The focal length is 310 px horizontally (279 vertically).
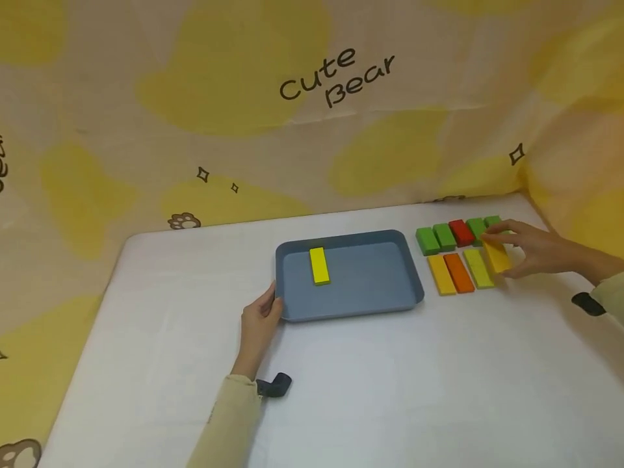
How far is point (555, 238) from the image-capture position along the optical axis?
45.9cm

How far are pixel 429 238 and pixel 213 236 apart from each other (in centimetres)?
49.3

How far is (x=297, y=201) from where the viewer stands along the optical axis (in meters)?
0.71

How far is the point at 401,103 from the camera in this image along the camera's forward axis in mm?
522

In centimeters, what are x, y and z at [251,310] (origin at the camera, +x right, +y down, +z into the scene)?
(-10.7, 15.0, 54.3)

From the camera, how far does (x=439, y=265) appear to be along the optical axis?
0.61 metres

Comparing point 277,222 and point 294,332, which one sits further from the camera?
point 277,222

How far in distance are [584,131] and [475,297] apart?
0.36 meters

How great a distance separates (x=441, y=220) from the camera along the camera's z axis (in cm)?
66.5

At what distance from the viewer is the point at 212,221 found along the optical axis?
747mm

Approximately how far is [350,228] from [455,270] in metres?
0.24

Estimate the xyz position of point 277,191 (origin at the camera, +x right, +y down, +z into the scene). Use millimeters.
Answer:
(-75, -104, 676)

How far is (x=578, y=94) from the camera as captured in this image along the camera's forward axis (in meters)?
0.48

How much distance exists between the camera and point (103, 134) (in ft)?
1.71

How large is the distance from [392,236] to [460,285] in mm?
175

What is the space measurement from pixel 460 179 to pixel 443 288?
253 mm

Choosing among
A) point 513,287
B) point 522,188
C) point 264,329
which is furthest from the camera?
point 522,188

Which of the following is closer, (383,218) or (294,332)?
(294,332)

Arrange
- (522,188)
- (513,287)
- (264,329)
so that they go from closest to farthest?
(264,329), (513,287), (522,188)

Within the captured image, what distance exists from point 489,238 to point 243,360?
483 mm

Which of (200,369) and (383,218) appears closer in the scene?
(200,369)

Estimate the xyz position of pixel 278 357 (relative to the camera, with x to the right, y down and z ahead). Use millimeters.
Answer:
(-58, 242, 542)

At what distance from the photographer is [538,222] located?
653 millimetres
